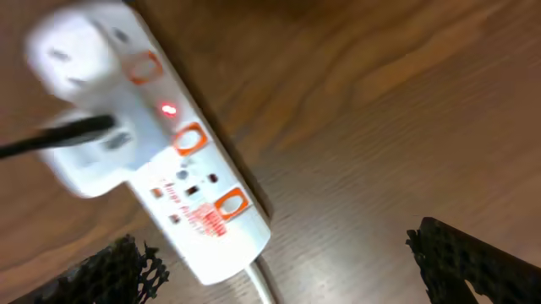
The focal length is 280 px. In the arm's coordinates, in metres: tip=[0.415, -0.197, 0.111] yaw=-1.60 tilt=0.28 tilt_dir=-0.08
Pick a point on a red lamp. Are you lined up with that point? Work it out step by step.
Red lamp: pixel (167, 108)
Going straight down, the gripper lands at: (266, 173)
Offset right in the image ≈ -0.064 m
Offset up in the image ≈ 0.049 m
Image right, in the arm's axes = (cos(yaw), sin(yaw)) = (cos(-1.60), sin(-1.60)) = (-0.029, -1.000)
Image up, in the arm's axes = (-sin(yaw), cos(yaw)) = (1.000, -0.029)
Move = offset right · image right + offset up · image up = -0.064 · (-0.029, -1.000) + 0.049 · (1.000, -0.029) = (0.051, 0.063) m
Target = tip + move = (0.415, -0.197) + (0.051, 0.063) = (0.466, -0.134) m
Length of the move = √(0.051² + 0.063²) = 0.081 m
Lined up (within 0.02 m)? 0.081 ≥ 0.02, so no
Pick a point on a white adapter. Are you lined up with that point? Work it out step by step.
White adapter: pixel (72, 51)
Going straight down, the gripper lands at: (266, 173)
Offset right in the image ≈ -0.118 m
Offset up in the image ≈ 0.084 m
Image right, in the arm's axes = (cos(yaw), sin(yaw)) = (cos(-1.60), sin(-1.60)) = (-0.029, -1.000)
Image up, in the arm's axes = (-sin(yaw), cos(yaw)) = (1.000, -0.029)
Move = offset right · image right + offset up · image up = -0.118 · (-0.029, -1.000) + 0.084 · (1.000, -0.029) = (0.087, 0.116) m
Target = tip + move = (0.415, -0.197) + (0.087, 0.116) = (0.502, -0.081) m
Length of the move = √(0.087² + 0.116²) = 0.145 m
Lined up (within 0.02 m)? 0.145 ≥ 0.02, so no
